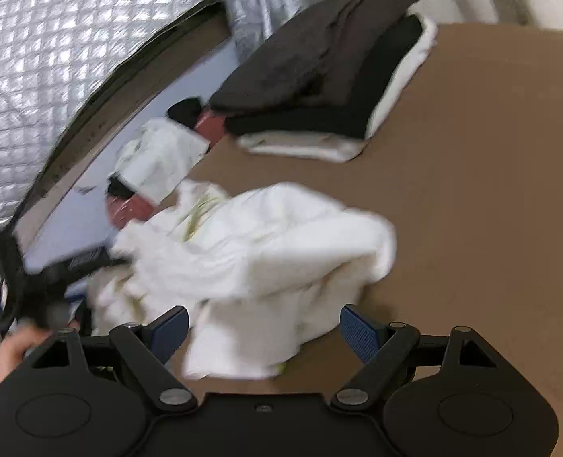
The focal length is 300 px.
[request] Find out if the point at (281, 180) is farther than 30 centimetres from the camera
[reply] Yes.
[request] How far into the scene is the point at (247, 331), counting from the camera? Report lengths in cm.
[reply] Depth: 25.1 centimetres.
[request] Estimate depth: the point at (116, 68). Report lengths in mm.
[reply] Approximately 728 millimetres.
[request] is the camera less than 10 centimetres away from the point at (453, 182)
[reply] No.
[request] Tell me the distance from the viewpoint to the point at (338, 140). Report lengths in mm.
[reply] Somewhere near 367 millimetres.
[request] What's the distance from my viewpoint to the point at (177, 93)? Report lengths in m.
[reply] The point at (177, 93) sits about 0.993 metres away.
